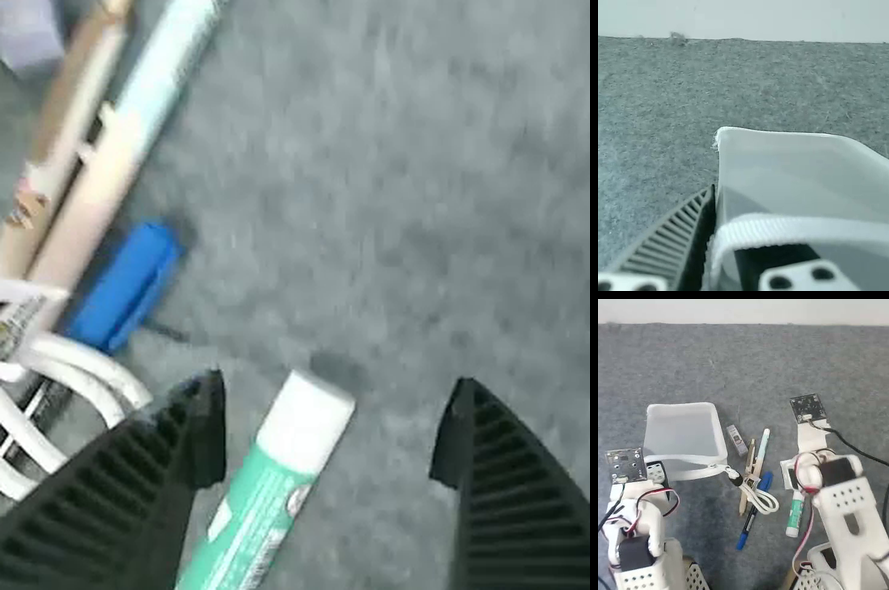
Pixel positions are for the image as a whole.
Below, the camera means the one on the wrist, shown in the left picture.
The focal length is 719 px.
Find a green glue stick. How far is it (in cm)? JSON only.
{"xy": [245, 528], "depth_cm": 19.7}
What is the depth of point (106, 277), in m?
0.21
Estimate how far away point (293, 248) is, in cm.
21.0
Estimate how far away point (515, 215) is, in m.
0.21
